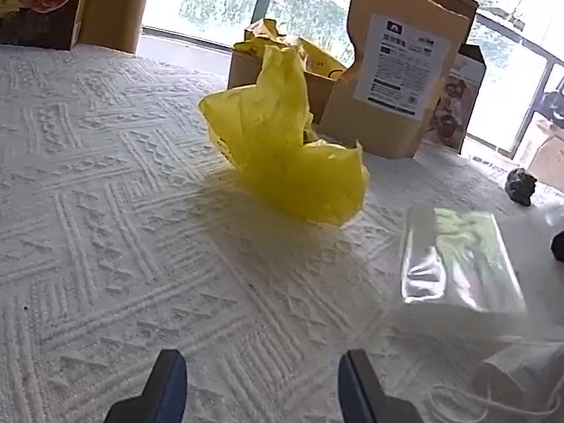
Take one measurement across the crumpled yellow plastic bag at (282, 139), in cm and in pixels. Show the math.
Real span ≈ 10.0 cm
Edges: (248, 85), (338, 226)
Span in pixels = √((338 - 248)² + (226 - 85)²) = 167 px
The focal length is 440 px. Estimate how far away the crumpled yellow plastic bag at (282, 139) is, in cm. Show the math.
Depth = focal length · real span / span in pixels = 440 · 10.0 / 167 = 26.3 cm
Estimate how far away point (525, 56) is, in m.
1.89
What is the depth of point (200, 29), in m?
2.11
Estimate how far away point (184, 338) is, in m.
0.17
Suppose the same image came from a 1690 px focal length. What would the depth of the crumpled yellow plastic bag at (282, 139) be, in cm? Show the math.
Depth = focal length · real span / span in pixels = 1690 · 10.0 / 167 = 101.2 cm
